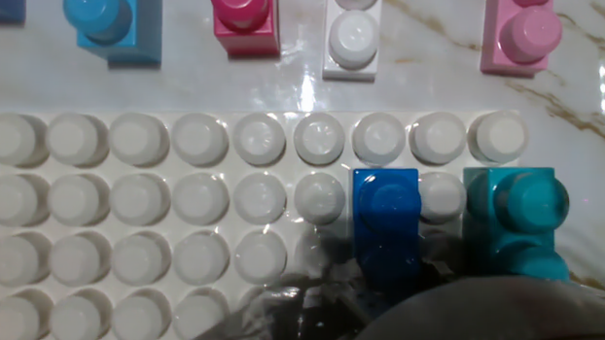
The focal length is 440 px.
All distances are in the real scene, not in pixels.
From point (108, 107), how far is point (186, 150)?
7.2cm

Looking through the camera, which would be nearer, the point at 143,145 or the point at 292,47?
the point at 143,145

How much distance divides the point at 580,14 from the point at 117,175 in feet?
0.94

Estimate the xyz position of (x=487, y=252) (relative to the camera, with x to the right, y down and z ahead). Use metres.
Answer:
(0.089, 0.039, 0.209)

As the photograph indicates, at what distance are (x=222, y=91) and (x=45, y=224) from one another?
122mm

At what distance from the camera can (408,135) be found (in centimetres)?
23.9

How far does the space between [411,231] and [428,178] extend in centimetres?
5.7

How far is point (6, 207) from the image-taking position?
0.23 m

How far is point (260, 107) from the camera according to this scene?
266 mm

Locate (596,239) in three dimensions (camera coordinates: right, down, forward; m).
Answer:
(0.179, 0.042, 0.265)

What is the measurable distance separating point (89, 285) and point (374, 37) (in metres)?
0.20

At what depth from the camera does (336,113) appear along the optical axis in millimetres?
254

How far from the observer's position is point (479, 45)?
0.26 meters

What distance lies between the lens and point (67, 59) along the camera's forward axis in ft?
0.87

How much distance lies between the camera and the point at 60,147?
22.8 cm

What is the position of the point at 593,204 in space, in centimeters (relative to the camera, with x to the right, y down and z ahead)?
(17.7, 2.1, 26.5)

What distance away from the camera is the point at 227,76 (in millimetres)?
266

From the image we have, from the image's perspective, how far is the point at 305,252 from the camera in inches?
9.40

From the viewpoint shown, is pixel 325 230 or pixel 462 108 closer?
pixel 325 230

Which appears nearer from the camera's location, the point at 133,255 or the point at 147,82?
the point at 133,255

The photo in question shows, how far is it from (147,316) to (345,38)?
17.9 cm
